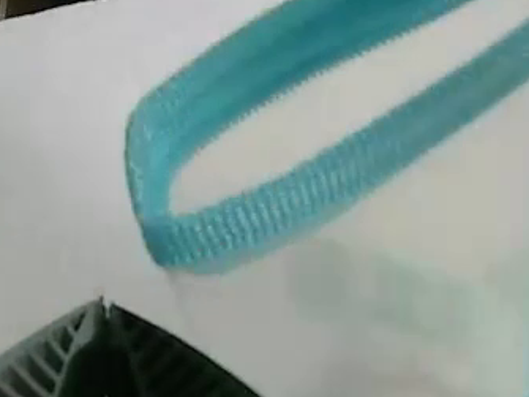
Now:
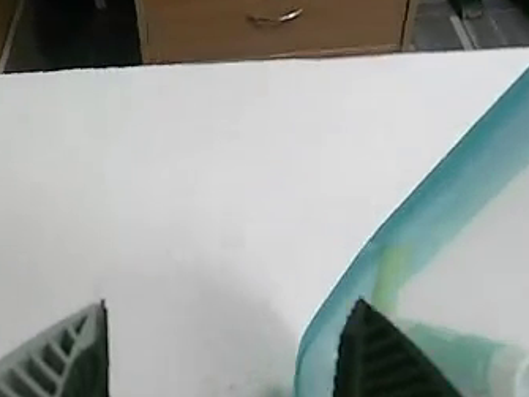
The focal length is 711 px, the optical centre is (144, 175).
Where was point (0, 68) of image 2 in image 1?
[1, 15]
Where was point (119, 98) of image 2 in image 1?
[109, 33]
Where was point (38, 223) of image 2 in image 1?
[36, 186]
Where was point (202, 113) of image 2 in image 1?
[202, 35]
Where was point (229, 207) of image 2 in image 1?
[242, 139]
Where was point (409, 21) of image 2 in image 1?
out of view
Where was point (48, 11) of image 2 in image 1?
out of view
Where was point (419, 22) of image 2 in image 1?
out of view
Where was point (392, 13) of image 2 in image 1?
out of view
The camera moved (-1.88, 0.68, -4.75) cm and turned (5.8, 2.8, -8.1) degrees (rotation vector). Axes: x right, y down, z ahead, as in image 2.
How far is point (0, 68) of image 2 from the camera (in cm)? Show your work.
Same point in image 1: (1, 15)
Lens distortion: small
With the camera's turn undone = (1, 15) rotated by (-5.8, -2.8, 8.1) degrees = (-14, 67)
Parallax in x = -14 - 0 = -14 px
Pixels from centre = -14 - 144 = -158 px
Depth = (focal length * move right - pixels from centre * move ahead) / parallax = (711 * (-1.88) - (-158) * (-4.75)) / (-14) = (-1336.68 - 750.5) / (-14) = -2087.18 / (-14) = 149.1 cm
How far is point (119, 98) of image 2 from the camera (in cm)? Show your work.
Same point in image 1: (109, 33)
Lens distortion: small
With the camera's turn undone = (109, 33) rotated by (-5.8, -2.8, 8.1) degrees = (90, 100)
Parallax in x = 90 - 119 = -29 px
Pixels from centre = 90 - 144 = -54 px
Depth = (focal length * move right - pixels from centre * move ahead) / parallax = (711 * (-1.88) - (-54) * (-4.75)) / (-29) = (-1336.68 - 256.5) / (-29) = -1593.18 / (-29) = 54.9 cm
